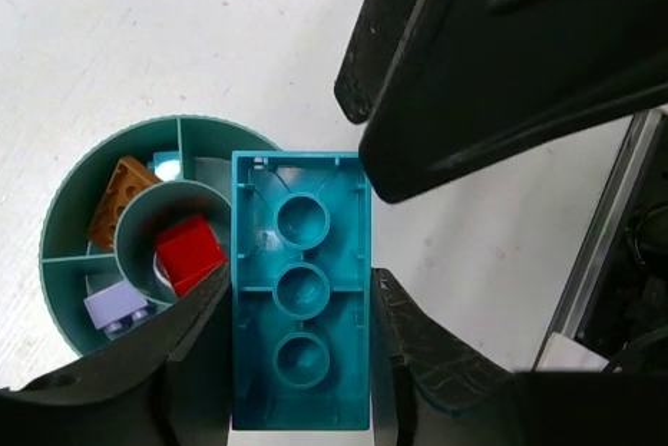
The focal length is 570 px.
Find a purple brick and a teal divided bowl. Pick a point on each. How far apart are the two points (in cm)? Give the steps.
Purple brick: at (121, 301), depth ≈ 31.9 cm
Teal divided bowl: at (75, 268), depth ≈ 30.6 cm
Gap across the image ≈ 2.9 cm
Depth gap = 31.9 - 30.6 = 1.3 cm
Straight-line distance = sqrt(gap across the image^2 + depth gap^2) = sqrt(2.9^2 + 1.3^2) = 3.2 cm
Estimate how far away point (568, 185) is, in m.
0.431
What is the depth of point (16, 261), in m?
0.374
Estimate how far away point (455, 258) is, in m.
0.410
